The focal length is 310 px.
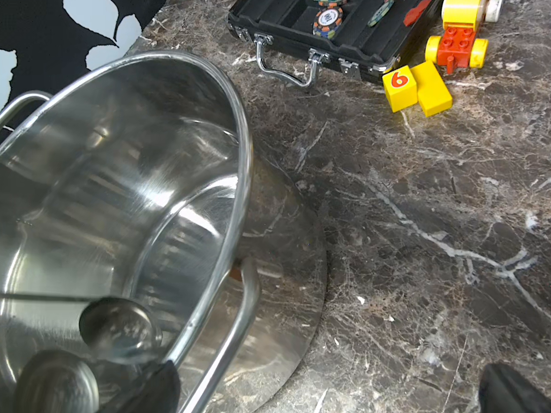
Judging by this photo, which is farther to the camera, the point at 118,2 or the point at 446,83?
the point at 118,2

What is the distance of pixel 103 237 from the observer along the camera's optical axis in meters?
0.352

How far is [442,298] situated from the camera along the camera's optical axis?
0.248 metres

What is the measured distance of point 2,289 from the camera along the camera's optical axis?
29.8cm

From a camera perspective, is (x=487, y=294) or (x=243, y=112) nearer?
(x=243, y=112)

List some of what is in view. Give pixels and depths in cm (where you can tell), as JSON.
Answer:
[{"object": "pot", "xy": [100, 201], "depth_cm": 33.9}, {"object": "spoon", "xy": [119, 328]}]

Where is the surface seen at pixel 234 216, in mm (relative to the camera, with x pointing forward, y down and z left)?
(153, 4, 18)

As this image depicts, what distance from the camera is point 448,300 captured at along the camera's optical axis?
24.5 cm

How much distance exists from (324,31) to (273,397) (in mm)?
388

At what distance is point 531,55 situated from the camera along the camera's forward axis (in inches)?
11.33

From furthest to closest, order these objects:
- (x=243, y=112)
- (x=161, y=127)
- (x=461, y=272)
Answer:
(x=161, y=127), (x=461, y=272), (x=243, y=112)

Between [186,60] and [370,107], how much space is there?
21.2 cm

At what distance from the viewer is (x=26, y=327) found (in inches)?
11.74

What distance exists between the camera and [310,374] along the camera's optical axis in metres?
0.275

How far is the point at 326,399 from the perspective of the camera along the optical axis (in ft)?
0.858

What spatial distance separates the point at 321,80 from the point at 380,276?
24.9 centimetres

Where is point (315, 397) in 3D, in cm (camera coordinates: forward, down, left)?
(26.6, 15.0, -3.6)
